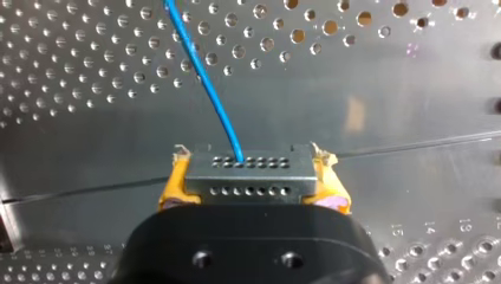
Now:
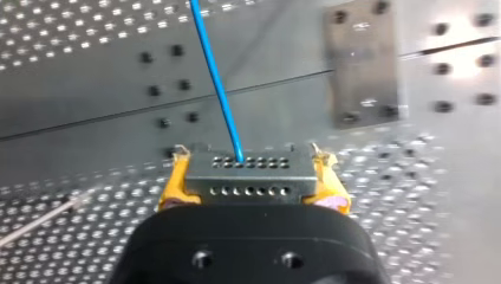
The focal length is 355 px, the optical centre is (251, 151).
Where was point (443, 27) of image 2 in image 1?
out of view
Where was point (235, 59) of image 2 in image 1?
out of view
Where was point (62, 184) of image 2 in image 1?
hidden
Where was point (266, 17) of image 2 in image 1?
out of view
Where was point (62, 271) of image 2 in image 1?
out of view
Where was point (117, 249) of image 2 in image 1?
out of view
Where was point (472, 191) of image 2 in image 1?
out of view
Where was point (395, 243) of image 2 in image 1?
out of view
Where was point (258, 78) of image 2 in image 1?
out of view
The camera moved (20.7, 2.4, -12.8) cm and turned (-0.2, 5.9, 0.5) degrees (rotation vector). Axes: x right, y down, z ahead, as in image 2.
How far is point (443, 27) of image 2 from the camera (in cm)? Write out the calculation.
In image 1: out of view, so can't triangulate
Depth by eye ≈ 29.4 cm
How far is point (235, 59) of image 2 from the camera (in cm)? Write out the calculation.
In image 1: out of view, so can't triangulate
Depth by eye ≈ 33.5 cm
